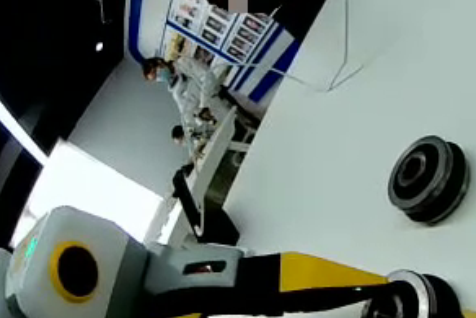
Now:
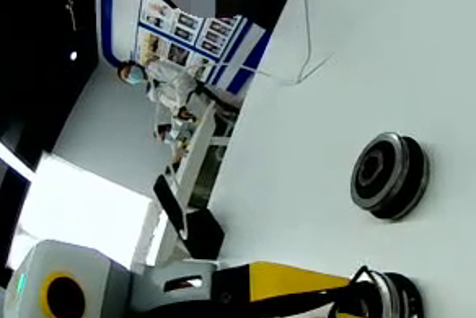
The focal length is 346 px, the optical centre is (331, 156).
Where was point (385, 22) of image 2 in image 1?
[426, 33]
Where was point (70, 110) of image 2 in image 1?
[91, 100]
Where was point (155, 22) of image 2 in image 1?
[184, 22]
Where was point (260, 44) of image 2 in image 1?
[288, 51]
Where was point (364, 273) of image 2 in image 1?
[401, 272]
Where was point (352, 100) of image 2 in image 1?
[389, 107]
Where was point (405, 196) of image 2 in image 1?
[444, 200]
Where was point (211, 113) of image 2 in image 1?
[231, 118]
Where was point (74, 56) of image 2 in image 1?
[99, 46]
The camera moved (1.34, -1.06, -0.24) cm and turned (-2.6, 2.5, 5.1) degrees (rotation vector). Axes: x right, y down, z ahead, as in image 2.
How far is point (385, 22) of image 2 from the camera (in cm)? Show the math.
Same point in image 1: (426, 33)
Lens distortion: too large to triangulate
Estimated depth ≈ 28.3 cm
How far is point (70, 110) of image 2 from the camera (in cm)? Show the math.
Same point in image 1: (91, 100)
Lens distortion: too large to triangulate
Estimated depth ≈ 340.2 cm
